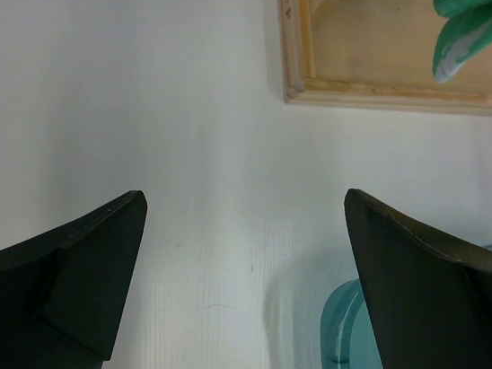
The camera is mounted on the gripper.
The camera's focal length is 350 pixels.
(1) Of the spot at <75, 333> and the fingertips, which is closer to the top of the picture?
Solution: The fingertips are closer to the top edge than the spot at <75, 333>.
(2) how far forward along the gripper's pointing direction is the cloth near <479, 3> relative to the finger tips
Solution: Looks like 20.2 centimeters.
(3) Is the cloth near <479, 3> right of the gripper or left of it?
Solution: Right for the cloth near <479, 3>.
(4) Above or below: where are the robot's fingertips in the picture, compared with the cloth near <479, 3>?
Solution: The robot's fingertips appear below the cloth near <479, 3> in the picture.
